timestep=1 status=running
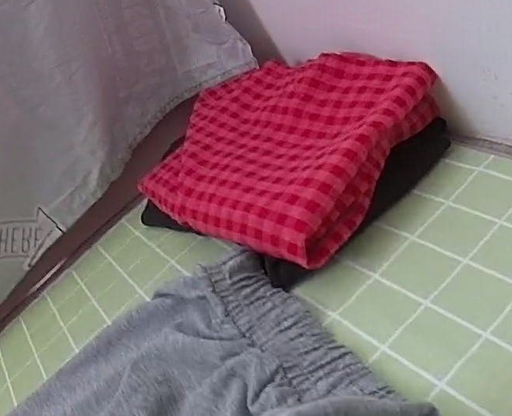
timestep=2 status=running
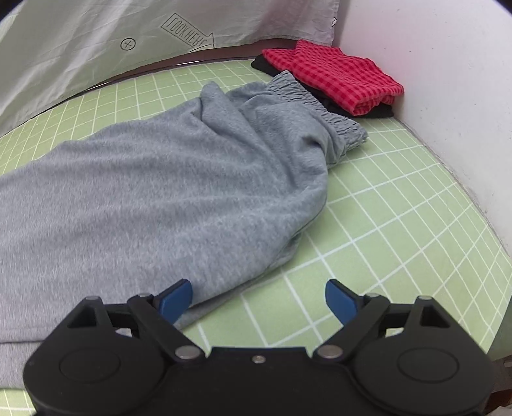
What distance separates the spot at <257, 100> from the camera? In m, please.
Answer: 0.311
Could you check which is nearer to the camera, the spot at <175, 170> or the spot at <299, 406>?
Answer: spot at <299, 406>
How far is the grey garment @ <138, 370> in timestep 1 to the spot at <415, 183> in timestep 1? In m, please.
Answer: 0.251
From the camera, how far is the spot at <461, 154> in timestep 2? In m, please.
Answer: 0.317
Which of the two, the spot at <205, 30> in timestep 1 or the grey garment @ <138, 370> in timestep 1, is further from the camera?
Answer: spot at <205, 30> in timestep 1
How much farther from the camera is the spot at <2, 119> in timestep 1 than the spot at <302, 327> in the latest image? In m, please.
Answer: 0.383
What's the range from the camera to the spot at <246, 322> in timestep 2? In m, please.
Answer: 0.172
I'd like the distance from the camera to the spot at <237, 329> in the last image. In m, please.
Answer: 0.168
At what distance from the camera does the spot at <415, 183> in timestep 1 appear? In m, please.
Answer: 0.445
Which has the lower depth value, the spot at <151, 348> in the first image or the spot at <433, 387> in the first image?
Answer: spot at <433, 387> in the first image
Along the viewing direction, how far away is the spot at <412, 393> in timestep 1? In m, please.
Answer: 0.306
